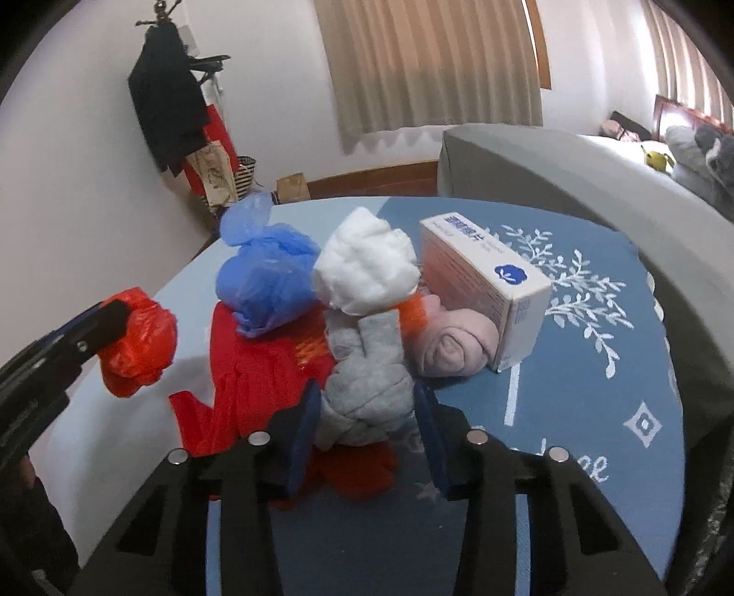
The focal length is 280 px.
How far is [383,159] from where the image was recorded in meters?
1.867

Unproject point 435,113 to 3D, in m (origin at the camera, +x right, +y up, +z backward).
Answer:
(0.461, 1.380, -1.557)

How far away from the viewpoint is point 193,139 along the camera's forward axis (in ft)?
2.709

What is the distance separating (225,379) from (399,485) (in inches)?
4.19

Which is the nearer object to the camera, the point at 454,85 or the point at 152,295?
the point at 152,295

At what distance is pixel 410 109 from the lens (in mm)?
1531

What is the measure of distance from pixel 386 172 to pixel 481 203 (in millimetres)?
1832

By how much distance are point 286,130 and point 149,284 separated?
1397 millimetres

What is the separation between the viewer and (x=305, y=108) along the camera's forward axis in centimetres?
154.9

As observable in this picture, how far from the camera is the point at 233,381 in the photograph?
0.134m

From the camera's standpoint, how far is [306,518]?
0.360 ft

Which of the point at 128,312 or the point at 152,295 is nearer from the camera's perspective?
the point at 128,312

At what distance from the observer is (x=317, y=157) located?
5.989 feet

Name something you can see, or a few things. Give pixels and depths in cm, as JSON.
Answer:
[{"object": "white crumpled wad", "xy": [367, 271], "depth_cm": 11.1}, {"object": "flat red bag", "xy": [266, 367], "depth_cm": 13.6}, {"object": "white carton", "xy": [486, 275], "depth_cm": 13.3}, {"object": "blue plastic bag", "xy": [271, 280], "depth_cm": 13.5}, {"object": "pink rolled cloth", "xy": [454, 349], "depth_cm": 12.4}, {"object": "blue mat", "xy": [574, 367], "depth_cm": 14.1}]

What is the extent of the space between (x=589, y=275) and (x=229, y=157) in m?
1.496

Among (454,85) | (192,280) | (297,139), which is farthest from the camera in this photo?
(297,139)

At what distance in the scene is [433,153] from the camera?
1824mm

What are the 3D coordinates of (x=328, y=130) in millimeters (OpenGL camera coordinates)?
(-281, 1288, -1684)
